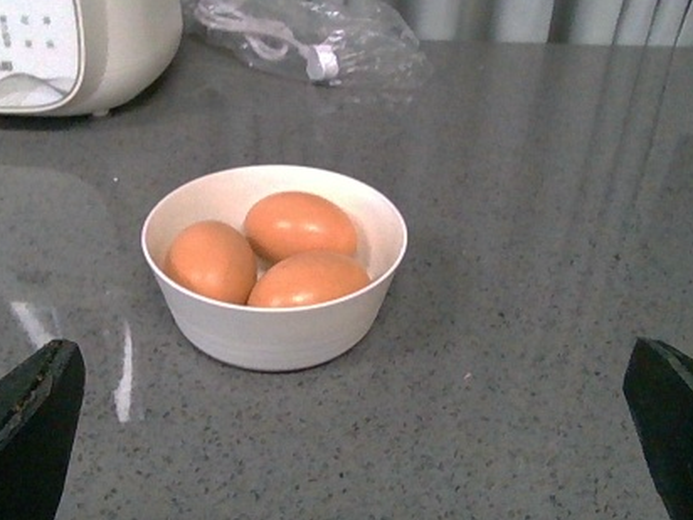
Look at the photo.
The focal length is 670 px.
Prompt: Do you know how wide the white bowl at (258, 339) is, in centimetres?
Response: 10.8 cm, roughly.

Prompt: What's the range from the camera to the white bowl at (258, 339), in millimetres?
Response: About 268 mm from the camera.

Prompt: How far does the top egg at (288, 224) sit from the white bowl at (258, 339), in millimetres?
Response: About 73 mm.

